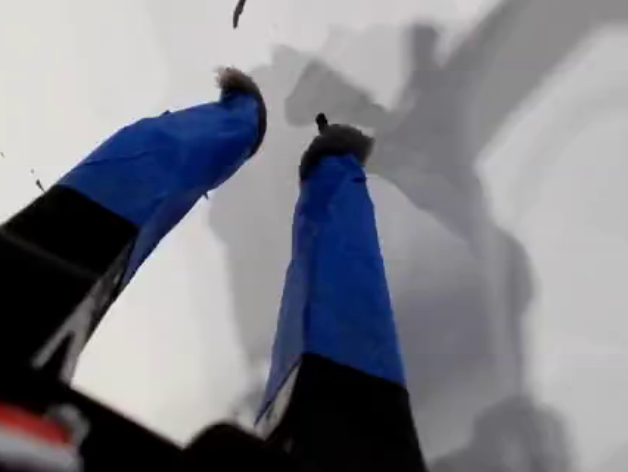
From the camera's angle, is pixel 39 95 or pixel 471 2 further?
pixel 39 95

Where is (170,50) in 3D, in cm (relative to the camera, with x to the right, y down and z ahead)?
(-3.9, -5.0, 19.4)

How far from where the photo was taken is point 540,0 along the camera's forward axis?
0.502ft

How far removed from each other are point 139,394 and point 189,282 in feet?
0.152

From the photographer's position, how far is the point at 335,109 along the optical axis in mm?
179

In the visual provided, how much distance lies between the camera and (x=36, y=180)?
0.745 ft

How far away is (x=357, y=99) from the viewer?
0.577 feet

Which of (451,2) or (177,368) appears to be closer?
(451,2)

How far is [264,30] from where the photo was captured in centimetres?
18.1

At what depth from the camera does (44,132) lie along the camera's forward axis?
0.220 meters

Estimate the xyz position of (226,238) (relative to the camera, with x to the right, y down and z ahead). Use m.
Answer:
(-0.025, 0.001, 0.202)

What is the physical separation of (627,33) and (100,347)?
176 mm

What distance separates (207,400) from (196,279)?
3.9 centimetres

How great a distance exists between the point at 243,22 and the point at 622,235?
0.104 metres

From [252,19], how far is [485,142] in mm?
66

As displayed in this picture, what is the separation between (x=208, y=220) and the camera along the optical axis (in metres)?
0.204

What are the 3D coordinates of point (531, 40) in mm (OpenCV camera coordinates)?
(47, -42, 156)

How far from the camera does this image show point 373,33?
17.0cm

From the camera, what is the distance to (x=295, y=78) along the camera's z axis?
181 mm
